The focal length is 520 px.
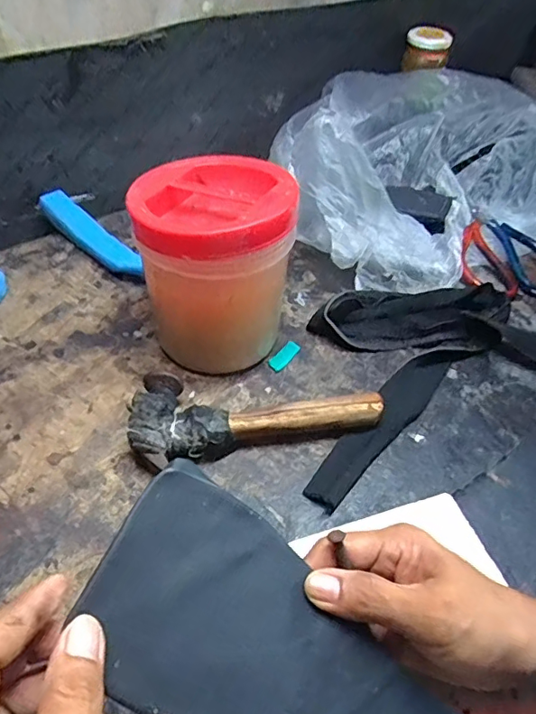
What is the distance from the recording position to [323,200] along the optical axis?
488mm

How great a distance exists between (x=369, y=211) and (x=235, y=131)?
0.926 ft

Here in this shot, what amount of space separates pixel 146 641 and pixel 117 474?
18.7cm

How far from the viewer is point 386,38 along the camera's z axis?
726 millimetres

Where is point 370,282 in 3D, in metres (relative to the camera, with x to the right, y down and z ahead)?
(0.101, -0.072, 0.521)

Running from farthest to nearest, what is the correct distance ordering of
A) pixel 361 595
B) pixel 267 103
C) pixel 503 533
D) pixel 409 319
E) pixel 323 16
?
pixel 267 103, pixel 323 16, pixel 409 319, pixel 503 533, pixel 361 595

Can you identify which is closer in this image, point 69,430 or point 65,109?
point 69,430

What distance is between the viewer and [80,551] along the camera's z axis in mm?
339

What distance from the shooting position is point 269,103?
694 mm

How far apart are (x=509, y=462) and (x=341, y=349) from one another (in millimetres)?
169

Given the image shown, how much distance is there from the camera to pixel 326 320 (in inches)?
18.38

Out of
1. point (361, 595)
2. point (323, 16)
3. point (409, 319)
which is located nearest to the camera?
point (361, 595)

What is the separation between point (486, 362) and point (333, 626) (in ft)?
1.04

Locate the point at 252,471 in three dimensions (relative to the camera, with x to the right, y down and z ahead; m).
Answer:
(-0.012, 0.086, 0.388)

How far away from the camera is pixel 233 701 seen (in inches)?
8.30

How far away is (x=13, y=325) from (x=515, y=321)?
1.570ft

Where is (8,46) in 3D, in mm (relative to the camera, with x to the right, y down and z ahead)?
(-234, -279, 501)

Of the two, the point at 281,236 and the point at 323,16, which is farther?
the point at 323,16

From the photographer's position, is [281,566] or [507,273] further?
[507,273]

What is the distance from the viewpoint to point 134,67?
558 mm

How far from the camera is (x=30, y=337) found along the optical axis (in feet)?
1.55

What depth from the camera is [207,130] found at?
67.3cm

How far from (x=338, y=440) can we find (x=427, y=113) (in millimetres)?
458
